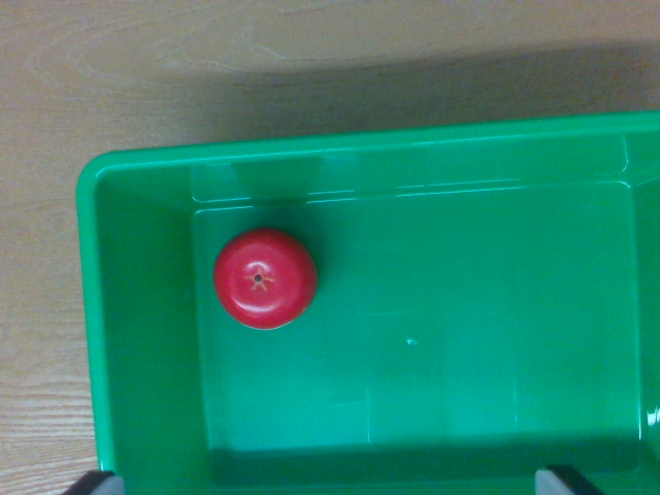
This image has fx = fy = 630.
Of the spot at column 85, row 141 and the spot at column 157, row 468, the one nearer the lens is the spot at column 157, row 468.
From the viewpoint of this photo, the spot at column 118, row 185 is 394 mm away.
Along the camera's viewing axis, the spot at column 466, row 275 is 493 mm out.
As far as I can tell, the spot at column 614, row 329 is 487 mm from the camera.
The distance between the camera and the spot at column 212, row 353 comes out to 508 mm.
Measured from the camera, the spot at column 226, row 89 is 501 mm away.
Going straight from the spot at column 614, row 329 to the spot at column 226, row 89 covers 355 mm.
